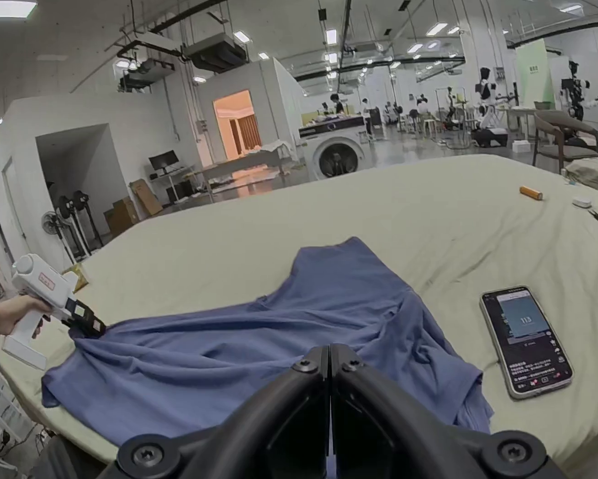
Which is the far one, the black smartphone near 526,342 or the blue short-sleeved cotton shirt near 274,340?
the blue short-sleeved cotton shirt
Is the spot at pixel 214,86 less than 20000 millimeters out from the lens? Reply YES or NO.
YES
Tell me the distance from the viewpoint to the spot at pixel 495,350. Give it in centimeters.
20.4 centimeters
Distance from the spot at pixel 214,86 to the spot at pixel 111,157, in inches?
137.2 inches
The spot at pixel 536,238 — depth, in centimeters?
33.3 centimeters
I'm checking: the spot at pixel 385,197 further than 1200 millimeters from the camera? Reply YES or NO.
NO
